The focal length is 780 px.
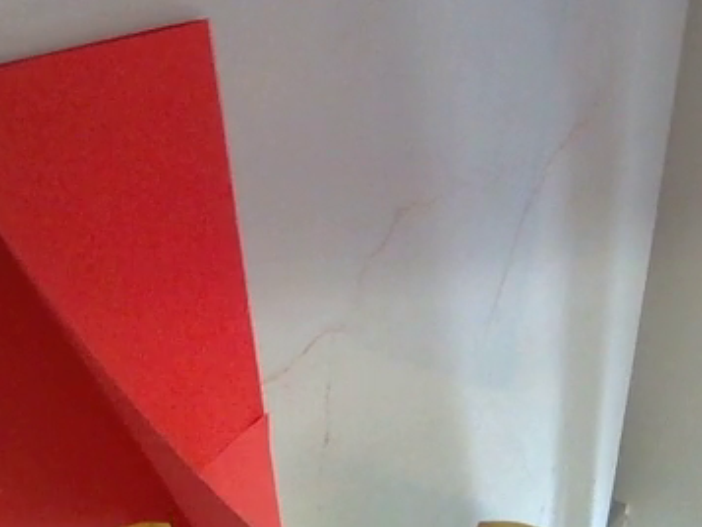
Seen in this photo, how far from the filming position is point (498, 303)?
348 mm

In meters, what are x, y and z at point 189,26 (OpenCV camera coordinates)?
(-0.034, -0.050, 0.163)

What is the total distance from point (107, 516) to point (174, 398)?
2.9 cm

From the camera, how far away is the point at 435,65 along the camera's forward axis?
26.1 centimetres

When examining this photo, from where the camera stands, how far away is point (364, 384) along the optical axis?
0.254 meters

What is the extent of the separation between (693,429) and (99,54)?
0.651 meters

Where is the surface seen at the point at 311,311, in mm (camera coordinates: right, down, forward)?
(-11, 14, 220)

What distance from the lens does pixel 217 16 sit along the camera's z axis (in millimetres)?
170

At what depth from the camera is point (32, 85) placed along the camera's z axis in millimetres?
133

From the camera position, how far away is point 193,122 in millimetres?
168

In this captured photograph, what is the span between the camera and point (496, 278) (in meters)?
0.341

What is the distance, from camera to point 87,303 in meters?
0.150

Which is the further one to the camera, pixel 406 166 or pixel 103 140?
pixel 406 166

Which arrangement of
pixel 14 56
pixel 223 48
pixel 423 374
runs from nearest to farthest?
pixel 14 56 → pixel 223 48 → pixel 423 374

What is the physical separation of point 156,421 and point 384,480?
0.126 meters

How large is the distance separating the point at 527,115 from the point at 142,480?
242 mm

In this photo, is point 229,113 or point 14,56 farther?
point 229,113

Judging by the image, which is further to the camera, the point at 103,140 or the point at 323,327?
the point at 323,327

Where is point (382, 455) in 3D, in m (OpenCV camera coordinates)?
(0.011, 0.068, 0.273)

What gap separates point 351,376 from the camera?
0.805 feet

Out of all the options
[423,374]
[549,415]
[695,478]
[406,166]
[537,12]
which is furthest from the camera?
[695,478]

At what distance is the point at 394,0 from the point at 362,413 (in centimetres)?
13.0
